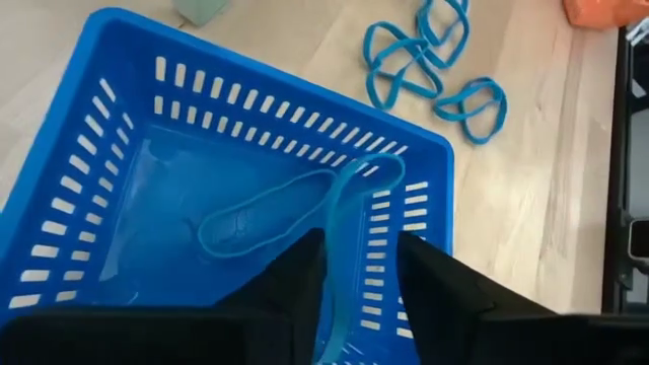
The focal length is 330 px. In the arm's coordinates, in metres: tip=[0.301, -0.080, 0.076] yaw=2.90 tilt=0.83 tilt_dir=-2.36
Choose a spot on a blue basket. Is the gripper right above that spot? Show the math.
Blue basket: pixel (184, 127)
Spot straight below the gripper: (276, 265)
Offset right in the picture: about -0.054 m
Offset up in the picture: about 0.063 m
Picture right, in the arm's axes = (cos(yaw), sin(yaw)) = (cos(2.90), sin(2.90)) = (-0.971, 0.239)
Picture up, in the arm's axes = (-sin(yaw), cos(yaw)) = (-0.239, -0.971)
Move = offset right * picture right + offset up * picture up = -0.054 * (-0.971, 0.239) + 0.063 * (-0.239, -0.971) = (0.037, -0.074) m
Goal = tip + move = (0.301, -0.080) + (0.037, -0.074) = (0.338, -0.154) m
Length of the move = sqrt(0.037^2 + (-0.074)^2) = 0.083 m
Lined up (within 0.02 m)? 0.083 >= 0.02, so no
